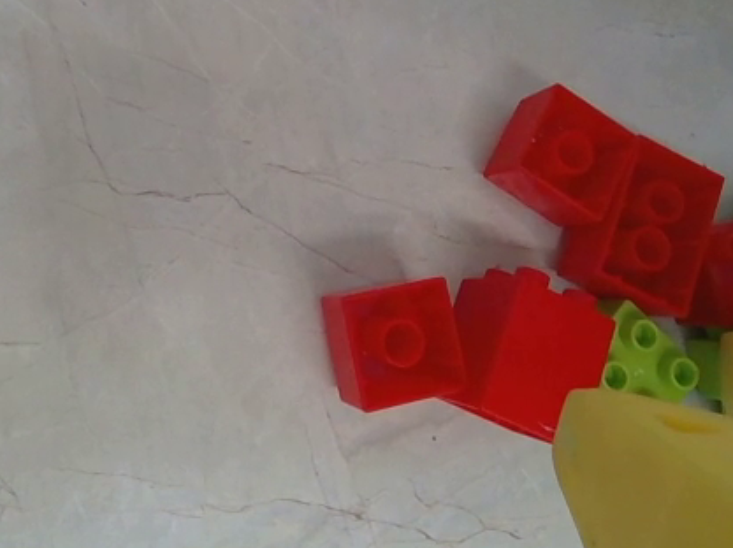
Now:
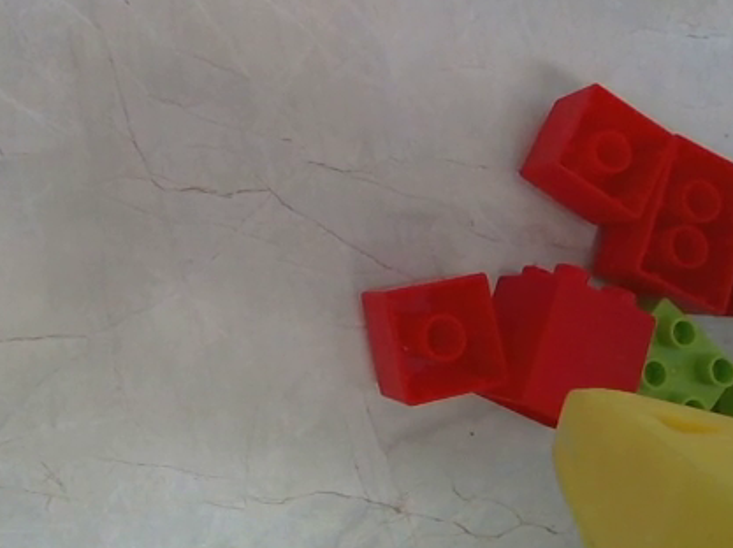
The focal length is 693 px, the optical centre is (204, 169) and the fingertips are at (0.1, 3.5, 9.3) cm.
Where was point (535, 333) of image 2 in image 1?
[493, 337]
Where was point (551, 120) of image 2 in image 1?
[514, 120]
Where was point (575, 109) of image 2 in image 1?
[538, 110]
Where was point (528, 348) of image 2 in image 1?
[487, 353]
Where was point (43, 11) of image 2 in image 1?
out of view
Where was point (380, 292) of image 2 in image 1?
[340, 296]
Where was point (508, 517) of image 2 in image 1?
[471, 522]
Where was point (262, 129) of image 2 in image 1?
[222, 131]
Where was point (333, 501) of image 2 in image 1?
[292, 508]
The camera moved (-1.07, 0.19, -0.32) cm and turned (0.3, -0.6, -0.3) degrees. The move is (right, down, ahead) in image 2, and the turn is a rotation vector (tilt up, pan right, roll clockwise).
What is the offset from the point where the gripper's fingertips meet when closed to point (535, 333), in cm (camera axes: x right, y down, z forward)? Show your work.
In image 1: (493, 337)
Lens distortion: small
With the camera's turn undone = (493, 337) rotated by (-0.3, 0.6, 0.3) degrees = (501, 343)
Shift in x = 501 - 535 = -34 px
Pixels from centre = 501 - 204 = 297 px
Depth = (focal length · move right - pixels from centre · move ahead) / shift = (693 · (-1.07) - 297 · (-0.32)) / (-34) = (-741.51 - (-95.04)) / (-34) = -646.47 / (-34) = 19.0 cm
Right of the camera ≈ 9.2 cm
Down from the camera ≈ 4.6 cm
From the fingertips = (right, down, depth) - fingertips = (9.2, 4.6, 19.0) - (0.1, 3.5, 9.3) = (9.1, 1.1, 9.7) cm
Between the fingers? no
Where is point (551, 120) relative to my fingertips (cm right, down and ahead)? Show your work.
In image 1: (514, 120)
Lens distortion: small
With the camera's turn undone = (514, 120) rotated by (-0.3, 0.6, 0.3) degrees = (523, 125)
Shift in x = 523 - 551 = -28 px
Pixels from centre = 523 - 204 = 319 px
Depth = (focal length · move right - pixels from centre · move ahead) / shift = (693 · (-1.07) - 319 · (-0.32)) / (-28) = (-741.51 - (-102.08)) / (-28) = -639.43 / (-28) = 22.8 cm
Right of the camera = (x - centre x) · depth / focal length = (551 - 204) · 22.8 / 693 = 11.4 cm
Down from the camera = (y - centre y) · depth / focal length = (120 - 169) · 22.8 / 693 = -1.6 cm
From the fingertips = (right, down, depth) - fingertips = (11.4, -1.6, 22.8) - (0.1, 3.5, 9.3) = (11.3, -5.1, 13.5) cm
Between the fingers? no
